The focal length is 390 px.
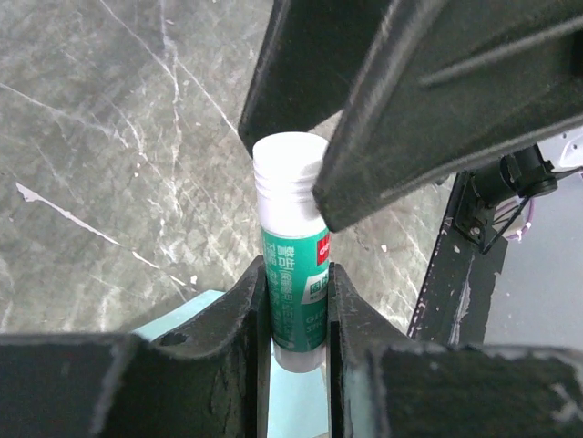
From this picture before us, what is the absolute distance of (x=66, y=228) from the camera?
37.1 cm

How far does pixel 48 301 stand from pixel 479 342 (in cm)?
50.5

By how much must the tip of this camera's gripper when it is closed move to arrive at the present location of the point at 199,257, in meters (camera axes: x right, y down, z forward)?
(-0.099, 0.021, 0.261)

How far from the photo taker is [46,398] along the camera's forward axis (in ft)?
0.106

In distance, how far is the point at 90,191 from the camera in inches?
15.34

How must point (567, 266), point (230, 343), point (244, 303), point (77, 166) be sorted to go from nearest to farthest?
1. point (230, 343)
2. point (244, 303)
3. point (77, 166)
4. point (567, 266)

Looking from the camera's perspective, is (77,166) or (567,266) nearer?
(77,166)

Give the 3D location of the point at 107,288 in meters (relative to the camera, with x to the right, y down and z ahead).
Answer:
(-0.165, 0.063, 0.368)

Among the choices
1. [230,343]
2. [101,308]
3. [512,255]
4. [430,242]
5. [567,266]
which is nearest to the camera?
[230,343]

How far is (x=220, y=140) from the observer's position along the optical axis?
46.4 centimetres

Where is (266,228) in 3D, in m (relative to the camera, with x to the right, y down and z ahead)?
(-0.006, 0.002, 0.103)

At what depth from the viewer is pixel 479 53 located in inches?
3.12

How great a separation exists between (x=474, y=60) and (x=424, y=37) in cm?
1.4

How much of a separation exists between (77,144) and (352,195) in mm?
390

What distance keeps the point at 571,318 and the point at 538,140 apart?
2.284ft

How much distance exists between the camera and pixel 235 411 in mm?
77

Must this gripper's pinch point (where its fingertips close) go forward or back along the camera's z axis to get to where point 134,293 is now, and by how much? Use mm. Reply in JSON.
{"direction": "forward", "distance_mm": 226}

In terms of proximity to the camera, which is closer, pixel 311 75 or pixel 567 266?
pixel 311 75

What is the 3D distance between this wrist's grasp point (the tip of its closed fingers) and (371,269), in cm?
35.8

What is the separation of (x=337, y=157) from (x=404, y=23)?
2.8 cm

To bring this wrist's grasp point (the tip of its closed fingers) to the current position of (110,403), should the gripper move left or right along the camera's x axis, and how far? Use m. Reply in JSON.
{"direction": "left", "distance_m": 0.022}

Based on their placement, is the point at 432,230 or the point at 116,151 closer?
the point at 116,151

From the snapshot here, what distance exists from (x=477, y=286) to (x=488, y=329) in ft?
0.200

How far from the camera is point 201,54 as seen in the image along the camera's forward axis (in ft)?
1.616

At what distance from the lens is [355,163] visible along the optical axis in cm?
8.0

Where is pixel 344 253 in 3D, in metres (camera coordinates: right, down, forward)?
(0.067, 0.042, 0.483)

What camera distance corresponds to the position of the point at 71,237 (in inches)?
14.57
